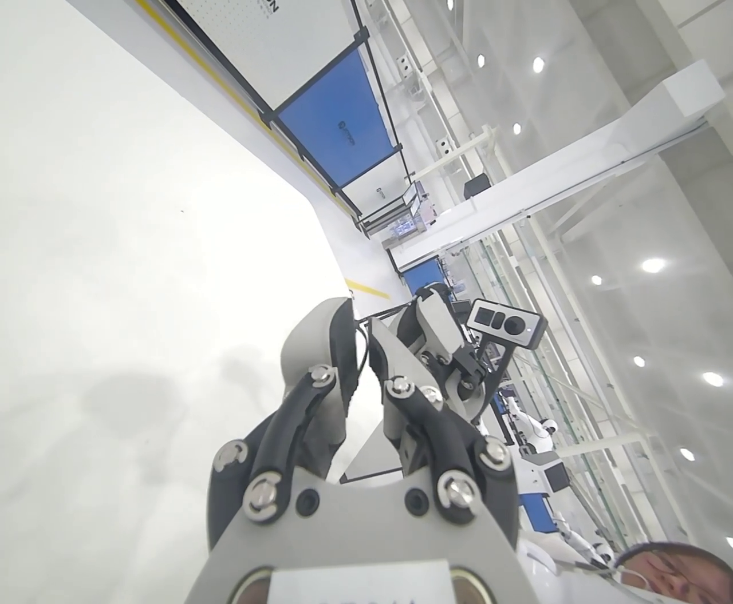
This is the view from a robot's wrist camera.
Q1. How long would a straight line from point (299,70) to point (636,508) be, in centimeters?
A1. 674.3 centimeters

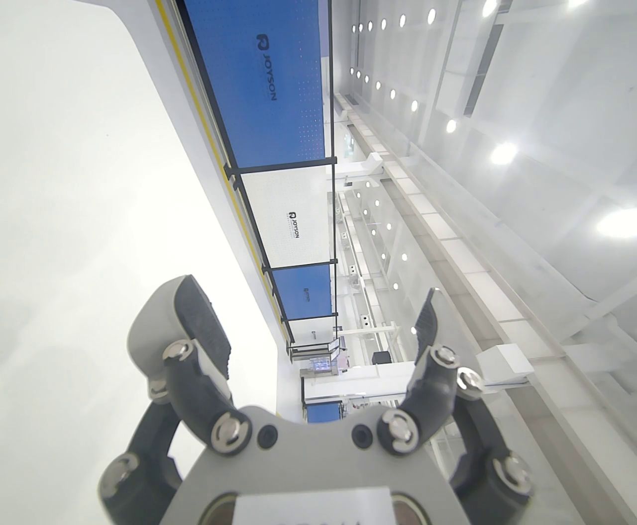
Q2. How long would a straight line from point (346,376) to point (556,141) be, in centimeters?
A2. 415.0 centimeters

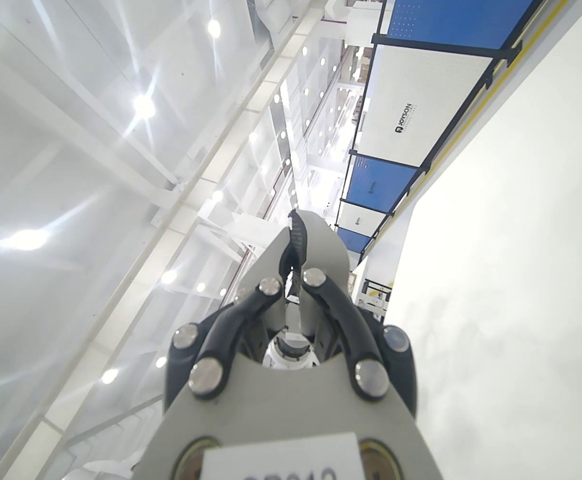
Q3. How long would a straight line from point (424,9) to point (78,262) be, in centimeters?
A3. 751.3 centimeters

